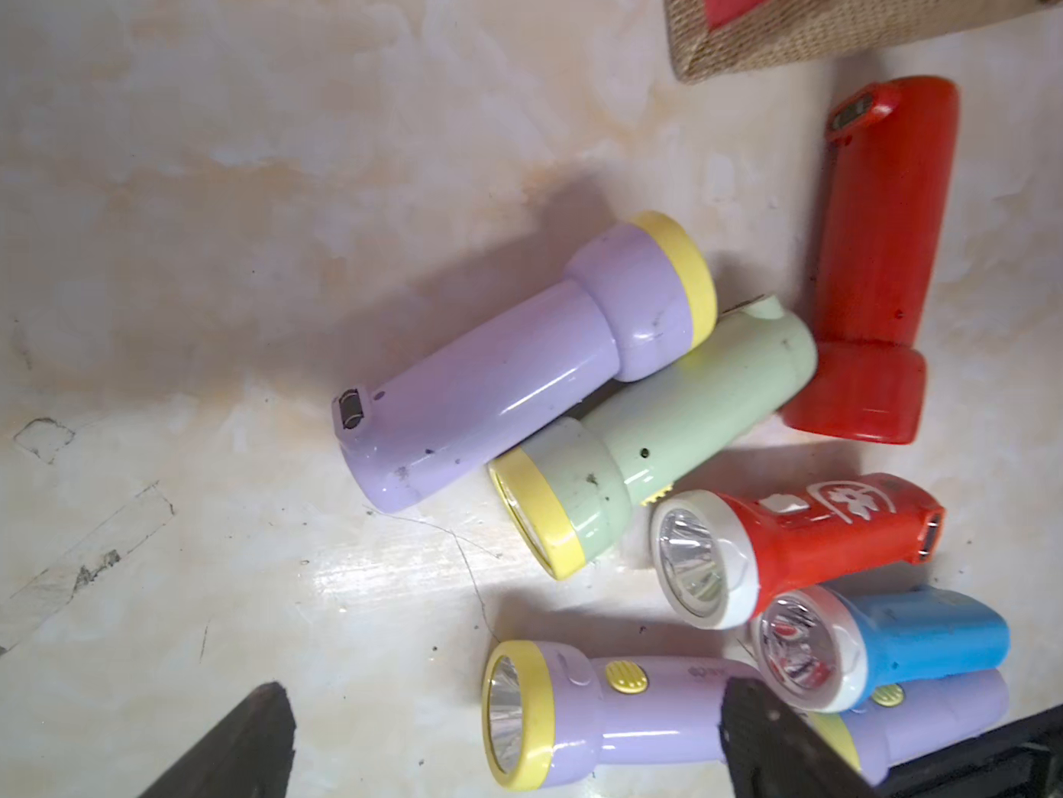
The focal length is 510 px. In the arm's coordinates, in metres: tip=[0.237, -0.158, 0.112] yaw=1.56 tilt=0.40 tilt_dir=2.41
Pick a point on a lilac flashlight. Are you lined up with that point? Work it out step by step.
Lilac flashlight: pixel (422, 429)
Spot straight below the gripper: (430, 528)
Error right in the picture ~ -0.006 m
Error up in the picture ~ 0.042 m
Picture right, in the arm's axes = (cos(yaw), sin(yaw)) = (cos(1.56), sin(1.56)) = (0.011, 1.000)
Picture up, in the arm's axes = (-sin(yaw), cos(yaw)) = (-1.000, 0.011)
Move = error right * picture right + error up * picture up = -0.006 * (0.011, 1.000) + 0.042 * (-1.000, 0.011) = (-0.042, -0.006) m
Goal = tip + move = (0.237, -0.158) + (-0.042, -0.006) = (0.195, -0.164) m
Distance to move = sqrt((-0.042)**2 + (-0.006)**2) = 0.042 m
Lined up (within 0.02 m)? 0.042 >= 0.02, so no
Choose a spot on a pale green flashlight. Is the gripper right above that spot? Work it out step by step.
Pale green flashlight: pixel (590, 467)
Spot straight below the gripper: (430, 528)
Error right in the picture ~ 0.044 m
Error up in the picture ~ 0.028 m
Picture right, in the arm's axes = (cos(yaw), sin(yaw)) = (cos(1.56), sin(1.56)) = (0.011, 1.000)
Picture up, in the arm's axes = (-sin(yaw), cos(yaw)) = (-1.000, 0.011)
Move = error right * picture right + error up * picture up = 0.044 * (0.011, 1.000) + 0.028 * (-1.000, 0.011) = (-0.028, 0.044) m
Goal = tip + move = (0.237, -0.158) + (-0.028, 0.044) = (0.209, -0.114) m
Distance to move = sqrt((-0.028)**2 + 0.044**2) = 0.052 m
Lined up (within 0.02 m)? 0.052 >= 0.02, so no
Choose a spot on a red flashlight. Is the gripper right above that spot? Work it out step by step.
Red flashlight: pixel (890, 132)
Spot straight below the gripper: (430, 528)
Error right in the picture ~ 0.161 m
Error up in the picture ~ 0.131 m
Picture right, in the arm's axes = (cos(yaw), sin(yaw)) = (cos(1.56), sin(1.56)) = (0.011, 1.000)
Picture up, in the arm's axes = (-sin(yaw), cos(yaw)) = (-1.000, 0.011)
Move = error right * picture right + error up * picture up = 0.161 * (0.011, 1.000) + 0.131 * (-1.000, 0.011) = (-0.129, 0.162) m
Goal = tip + move = (0.237, -0.158) + (-0.129, 0.162) = (0.108, 0.004) m
Distance to move = sqrt((-0.129)**2 + 0.162**2) = 0.207 m
Lined up (within 0.02 m)? 0.207 >= 0.02, so no
